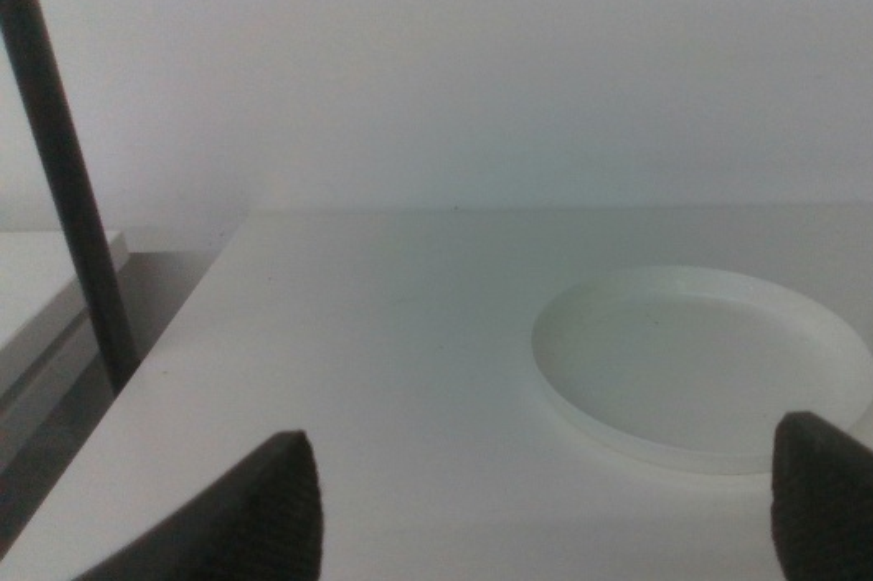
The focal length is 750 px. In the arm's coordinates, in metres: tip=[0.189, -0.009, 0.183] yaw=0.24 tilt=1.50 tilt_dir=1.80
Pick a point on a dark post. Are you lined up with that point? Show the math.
Dark post: pixel (30, 53)
Spot straight below the gripper: below the picture
Gap right in the picture ≈ -0.240 m
Gap up in the picture ≈ 0.281 m
Picture right, in the arm's axes = (cos(yaw), sin(yaw)) = (cos(0.24), sin(0.24)) = (0.971, 0.238)
Picture up, in the arm's axes = (-sin(yaw), cos(yaw)) = (-0.238, 0.971)
Move = gap right × picture right + gap up × picture up = -0.240 × (0.971, 0.238) + 0.281 × (-0.238, 0.971) = (-0.300, 0.216) m
Target = tip + move = (0.189, -0.009) + (-0.300, 0.216) = (-0.111, 0.207) m
Distance to move = √((-0.300)² + 0.216²) = 0.370 m
Lined up (within 0.02 m)? 0.370 ≥ 0.02, so no
